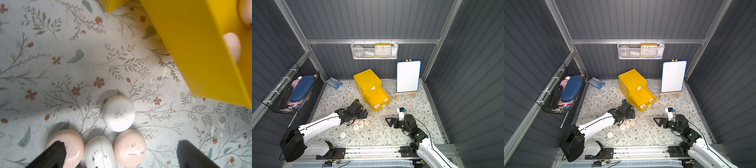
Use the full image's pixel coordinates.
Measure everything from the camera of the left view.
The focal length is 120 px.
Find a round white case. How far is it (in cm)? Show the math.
Position in the image: (118, 113)
Edges: (104, 103), (132, 123)
Size in pixels = sqrt((132 - 104)^2 + (123 - 103)^2) = 34 px
True size ≈ 4.8 cm
Distance from the camera = focal length * true size / size in pixels = 120 * 4.8 / 34 = 16.9 cm
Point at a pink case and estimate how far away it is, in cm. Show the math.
Position in the image: (131, 147)
Edges: (114, 152), (146, 144)
Size in pixels = sqrt((146 - 114)^2 + (152 - 144)^2) = 33 px
True size ≈ 4.8 cm
Distance from the camera = focal length * true size / size in pixels = 120 * 4.8 / 33 = 17.5 cm
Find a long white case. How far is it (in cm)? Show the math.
Position in the image: (100, 158)
Edges: (86, 165), (115, 158)
Size in pixels = sqrt((115 - 86)^2 + (165 - 158)^2) = 30 px
True size ≈ 3.8 cm
Distance from the camera = focal length * true size / size in pixels = 120 * 3.8 / 30 = 15.2 cm
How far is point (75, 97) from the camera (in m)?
0.175
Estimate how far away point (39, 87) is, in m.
0.165
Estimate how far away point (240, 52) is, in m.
0.143
